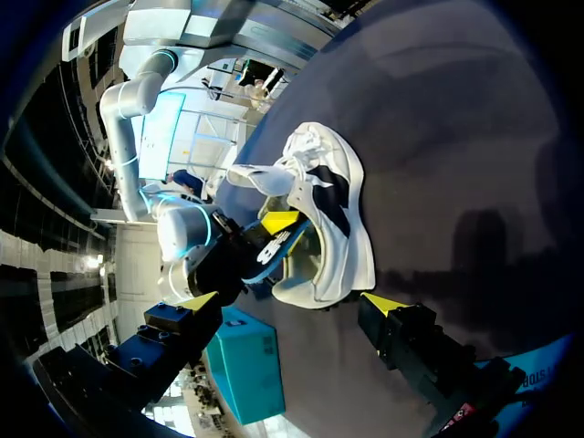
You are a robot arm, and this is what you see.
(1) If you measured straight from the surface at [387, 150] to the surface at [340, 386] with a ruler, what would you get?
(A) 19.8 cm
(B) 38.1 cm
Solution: B
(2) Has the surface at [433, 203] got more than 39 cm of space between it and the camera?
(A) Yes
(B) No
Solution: B
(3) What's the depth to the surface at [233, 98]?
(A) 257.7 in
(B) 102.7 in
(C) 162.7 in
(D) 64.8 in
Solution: B
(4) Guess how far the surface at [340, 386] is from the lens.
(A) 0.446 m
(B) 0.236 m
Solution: B
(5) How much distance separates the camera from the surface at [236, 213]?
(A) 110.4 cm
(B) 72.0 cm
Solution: B
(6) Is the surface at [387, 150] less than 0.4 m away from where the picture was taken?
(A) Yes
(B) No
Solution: A
